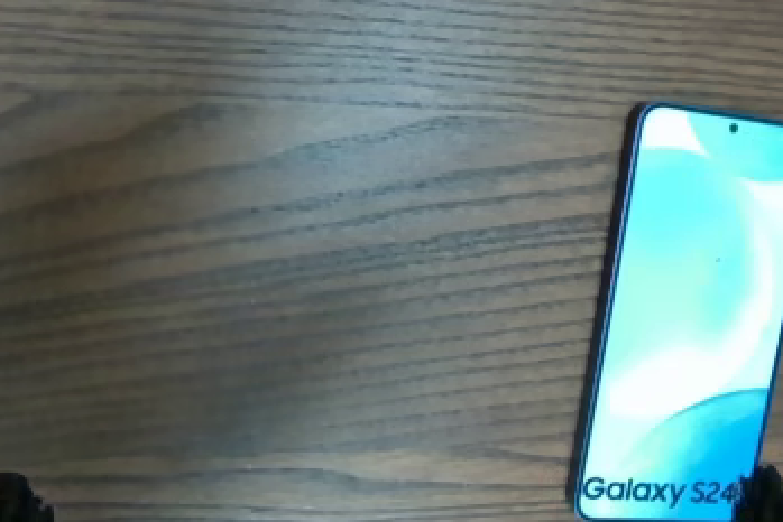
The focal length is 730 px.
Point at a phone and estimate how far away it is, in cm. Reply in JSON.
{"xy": [716, 189], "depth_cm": 26.6}
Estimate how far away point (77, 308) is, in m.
0.235
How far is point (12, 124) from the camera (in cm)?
22.4
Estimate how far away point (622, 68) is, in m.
0.261
